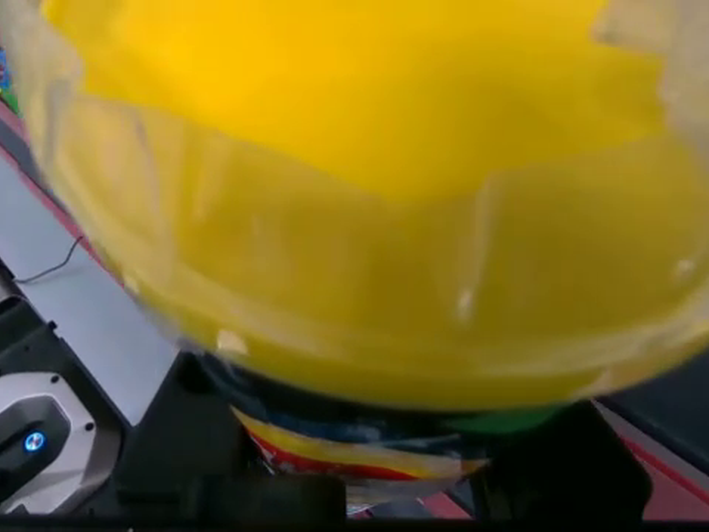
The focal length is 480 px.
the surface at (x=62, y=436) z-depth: 0.378 m
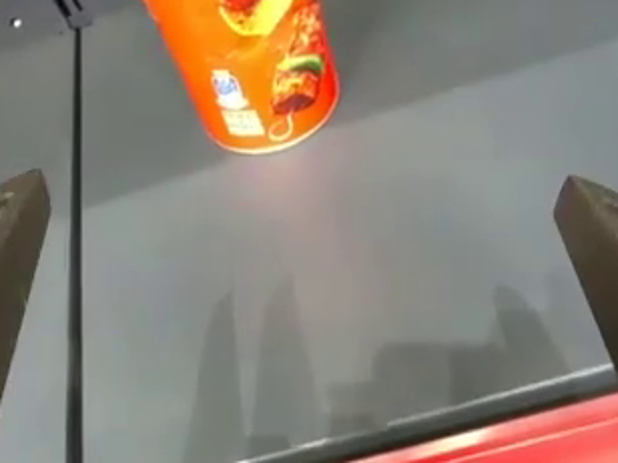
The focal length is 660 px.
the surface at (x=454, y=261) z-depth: 0.240 m
